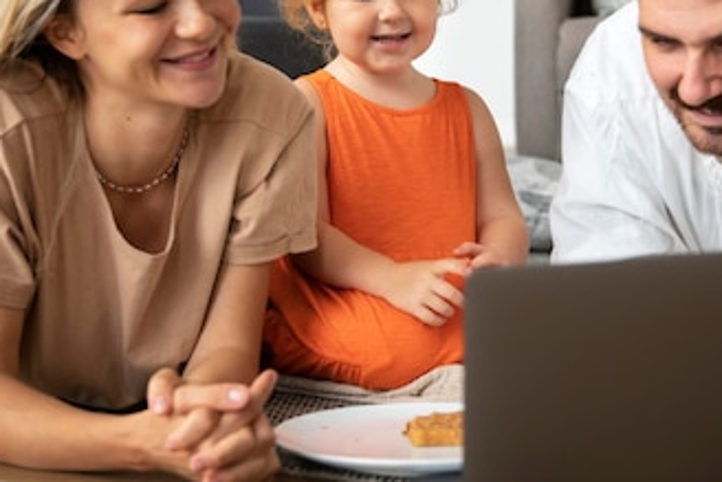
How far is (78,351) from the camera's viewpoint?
5.92 feet

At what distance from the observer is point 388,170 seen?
2132 millimetres

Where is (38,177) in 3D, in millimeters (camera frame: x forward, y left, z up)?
(1701, 332, 66)

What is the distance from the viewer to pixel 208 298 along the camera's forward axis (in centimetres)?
181

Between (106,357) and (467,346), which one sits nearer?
(467,346)

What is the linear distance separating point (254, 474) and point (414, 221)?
28.5 inches

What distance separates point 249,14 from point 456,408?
6.80ft

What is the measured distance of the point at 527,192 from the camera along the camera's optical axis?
3.36 meters

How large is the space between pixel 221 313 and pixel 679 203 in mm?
524

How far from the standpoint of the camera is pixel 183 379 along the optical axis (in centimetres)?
173

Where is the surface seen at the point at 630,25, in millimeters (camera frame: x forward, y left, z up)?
(1820, -304, 243)

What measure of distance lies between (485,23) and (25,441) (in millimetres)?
4690

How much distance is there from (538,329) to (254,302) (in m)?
0.67

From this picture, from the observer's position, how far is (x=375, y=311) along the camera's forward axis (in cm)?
204

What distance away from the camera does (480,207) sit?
221cm

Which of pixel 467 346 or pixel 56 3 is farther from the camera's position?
pixel 56 3

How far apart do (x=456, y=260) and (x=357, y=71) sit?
1.07 ft

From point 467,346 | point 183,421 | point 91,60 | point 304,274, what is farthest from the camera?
point 304,274

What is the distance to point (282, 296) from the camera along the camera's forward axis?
212 cm

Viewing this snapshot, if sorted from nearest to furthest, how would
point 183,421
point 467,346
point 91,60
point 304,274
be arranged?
1. point 467,346
2. point 183,421
3. point 91,60
4. point 304,274

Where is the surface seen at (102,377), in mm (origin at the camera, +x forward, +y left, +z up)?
(1841, 287, -151)

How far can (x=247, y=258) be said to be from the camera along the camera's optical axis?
5.88 feet

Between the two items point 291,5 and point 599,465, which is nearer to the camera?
point 599,465
